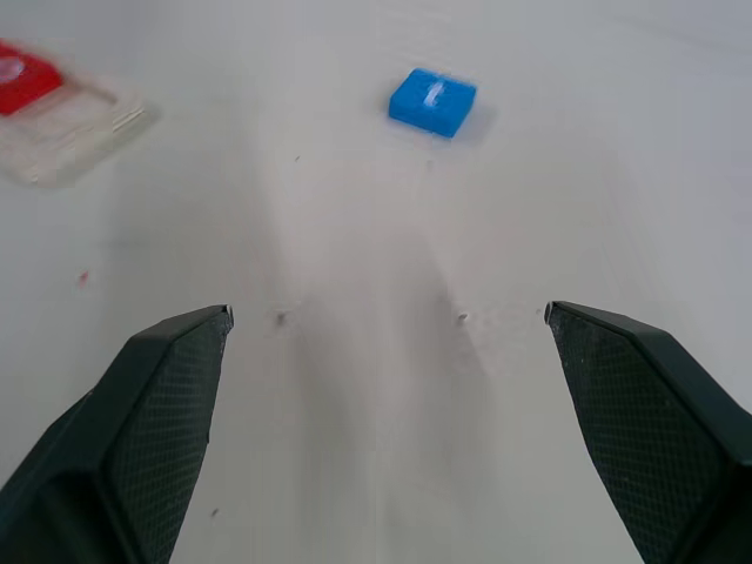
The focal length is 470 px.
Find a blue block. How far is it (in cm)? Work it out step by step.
Location: (435, 102)
Edge pixels: (397, 89), (467, 114)
Span in pixels = √((467 − 397)² + (114 − 89)²) = 74 px
Physical span ≈ 3.4 cm
Depth = focal length × physical span / span in pixels = 470 × 3.4 / 74 = 21.6 cm
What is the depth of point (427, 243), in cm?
17.3
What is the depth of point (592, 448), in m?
0.085
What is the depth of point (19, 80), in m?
0.209
